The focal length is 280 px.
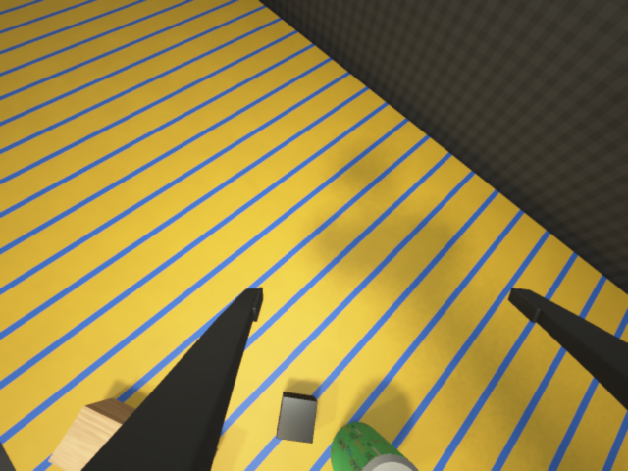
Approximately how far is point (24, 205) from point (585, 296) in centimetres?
86.3

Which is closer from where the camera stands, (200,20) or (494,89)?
(494,89)

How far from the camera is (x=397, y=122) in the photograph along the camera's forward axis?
1.767 feet

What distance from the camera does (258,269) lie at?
40.3 cm

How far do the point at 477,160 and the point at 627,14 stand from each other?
24.5cm

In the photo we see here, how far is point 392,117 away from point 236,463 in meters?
0.59

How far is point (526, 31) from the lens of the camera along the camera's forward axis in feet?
1.17

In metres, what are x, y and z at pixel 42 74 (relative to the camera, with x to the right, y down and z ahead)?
(-0.486, -0.289, 0.496)

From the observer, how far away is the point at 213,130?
0.49 meters

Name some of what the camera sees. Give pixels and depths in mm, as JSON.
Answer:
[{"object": "cube", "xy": [296, 417], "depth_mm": 305}]

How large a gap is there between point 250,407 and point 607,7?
0.60m

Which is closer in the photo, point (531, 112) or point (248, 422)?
point (248, 422)

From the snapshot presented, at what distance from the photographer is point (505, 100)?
42.1 cm

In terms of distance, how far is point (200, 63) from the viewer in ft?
1.79

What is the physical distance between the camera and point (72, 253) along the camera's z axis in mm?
385

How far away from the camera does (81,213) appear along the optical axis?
408 mm

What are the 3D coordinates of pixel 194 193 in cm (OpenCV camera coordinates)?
(-18.8, -6.6, 43.8)
